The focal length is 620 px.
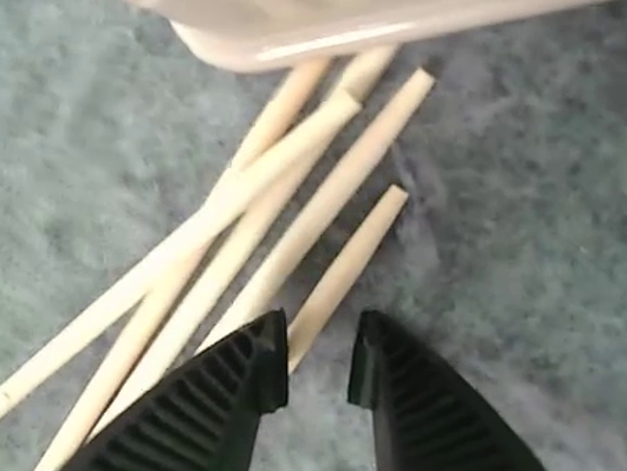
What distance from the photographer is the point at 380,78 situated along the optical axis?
0.372 feet

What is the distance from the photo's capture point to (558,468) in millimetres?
111

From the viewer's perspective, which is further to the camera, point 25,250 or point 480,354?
point 25,250

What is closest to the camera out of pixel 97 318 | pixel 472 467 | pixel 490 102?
pixel 472 467

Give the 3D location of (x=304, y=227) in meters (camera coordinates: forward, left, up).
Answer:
(0.120, 0.002, 0.002)

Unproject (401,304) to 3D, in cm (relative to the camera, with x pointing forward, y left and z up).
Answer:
(11.7, -1.7, -1.3)

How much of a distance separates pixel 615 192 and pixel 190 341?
0.288 ft

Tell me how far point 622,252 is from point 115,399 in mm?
108

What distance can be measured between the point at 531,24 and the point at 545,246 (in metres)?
0.037

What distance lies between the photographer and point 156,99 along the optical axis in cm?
13.1

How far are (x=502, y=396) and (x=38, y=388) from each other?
0.106 metres

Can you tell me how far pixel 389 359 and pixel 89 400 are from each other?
72 mm

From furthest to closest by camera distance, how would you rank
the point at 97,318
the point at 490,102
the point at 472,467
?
the point at 97,318
the point at 490,102
the point at 472,467

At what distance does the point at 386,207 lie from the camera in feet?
0.376

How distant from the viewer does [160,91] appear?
0.130 m

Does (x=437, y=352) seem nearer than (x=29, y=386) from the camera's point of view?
Yes

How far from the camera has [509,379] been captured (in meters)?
0.112

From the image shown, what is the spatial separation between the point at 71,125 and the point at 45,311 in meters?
0.043

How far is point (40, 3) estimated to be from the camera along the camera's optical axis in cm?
13.7

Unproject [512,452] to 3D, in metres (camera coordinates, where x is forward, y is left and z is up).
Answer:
(0.090, -0.029, -0.031)

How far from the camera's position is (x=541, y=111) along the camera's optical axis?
10.5cm

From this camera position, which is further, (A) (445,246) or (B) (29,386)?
(B) (29,386)

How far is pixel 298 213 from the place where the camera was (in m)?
0.123
